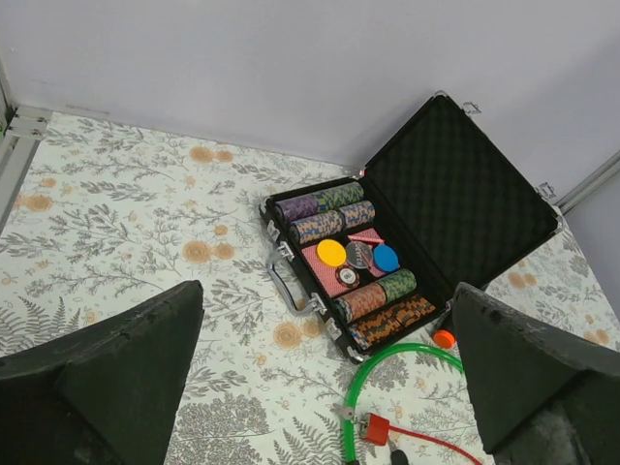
| estimated depth of the red block seen at (375,427) | 530 mm. |
| camera distance the point at (266,305) minus the point at (174,329) | 484 mm. |
| depth of the point at (516,43) | 661 mm. |
| the point at (413,34) depth from viewpoint | 638 mm. |
| distance camera to the point at (76,303) | 529 mm. |
